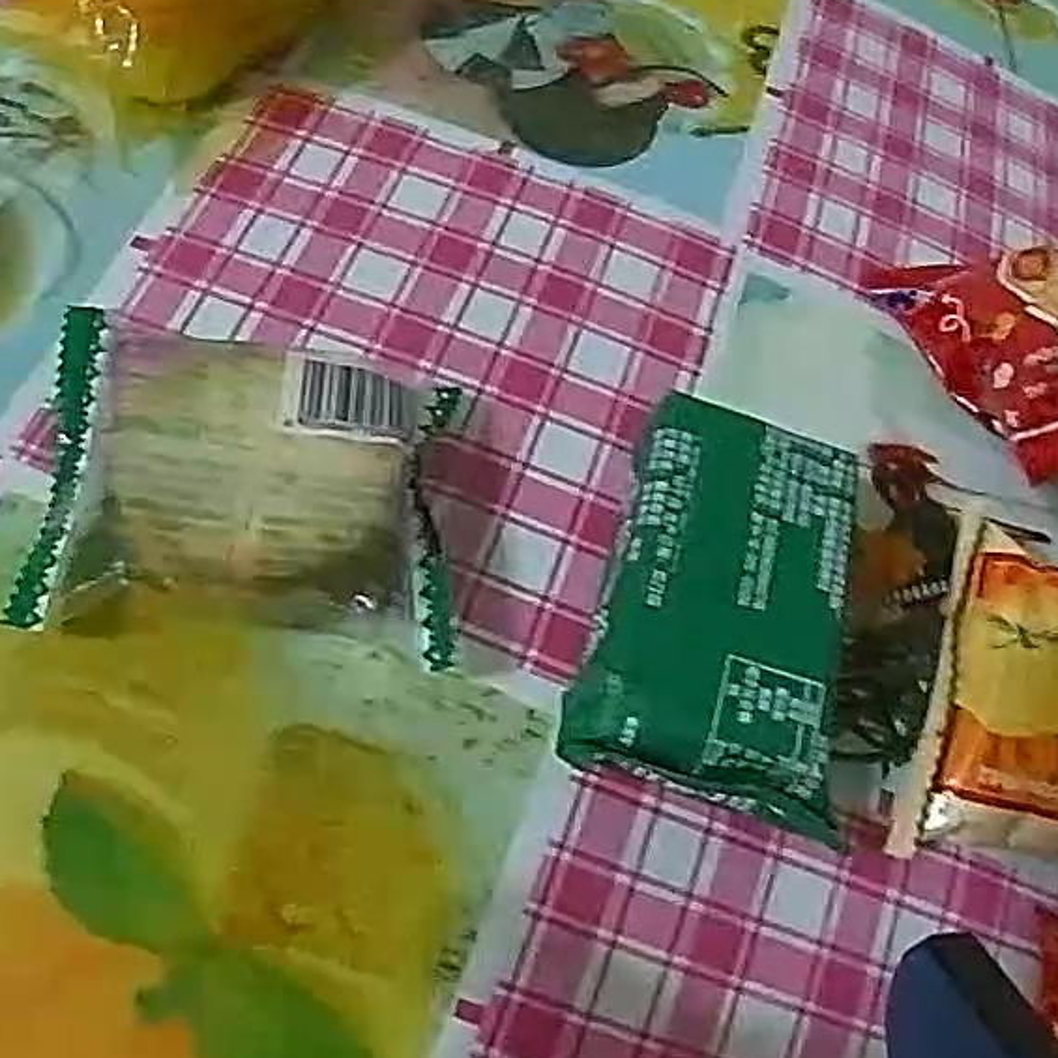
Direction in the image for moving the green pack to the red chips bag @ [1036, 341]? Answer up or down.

up

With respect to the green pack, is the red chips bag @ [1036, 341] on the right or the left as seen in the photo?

right

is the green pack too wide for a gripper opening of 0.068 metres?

no

